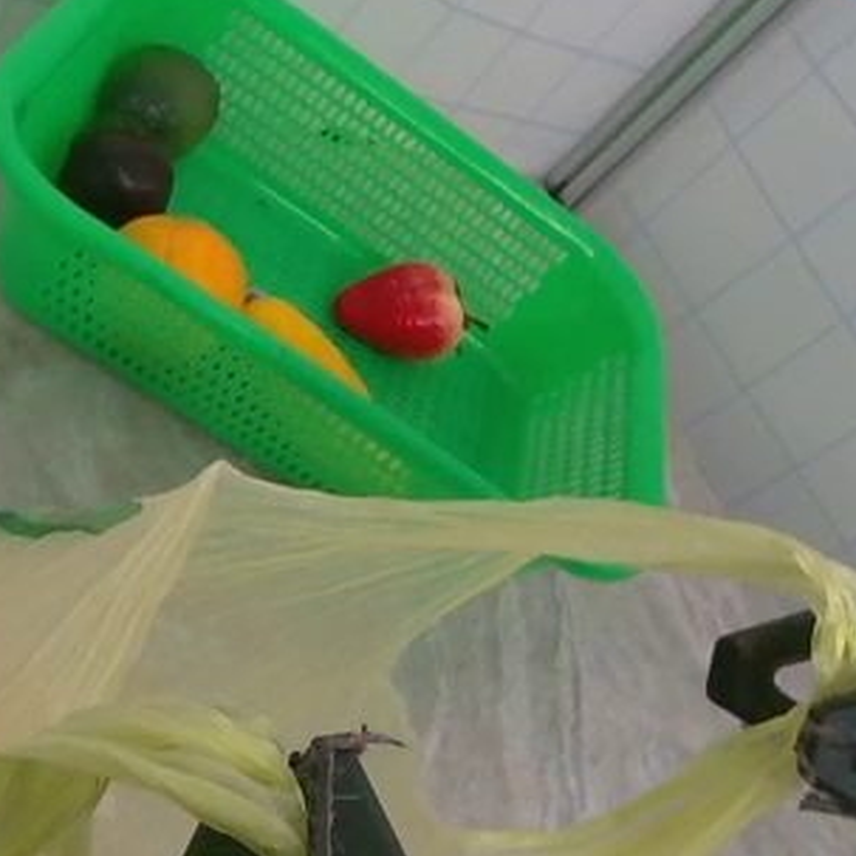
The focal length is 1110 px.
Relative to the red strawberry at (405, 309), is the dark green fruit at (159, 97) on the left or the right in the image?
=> Left.
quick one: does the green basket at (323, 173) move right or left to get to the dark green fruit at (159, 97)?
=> Left.
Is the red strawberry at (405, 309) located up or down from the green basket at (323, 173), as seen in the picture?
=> Down.
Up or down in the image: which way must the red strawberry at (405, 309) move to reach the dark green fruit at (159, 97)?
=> Up.
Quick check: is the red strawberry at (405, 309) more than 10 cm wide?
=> No.
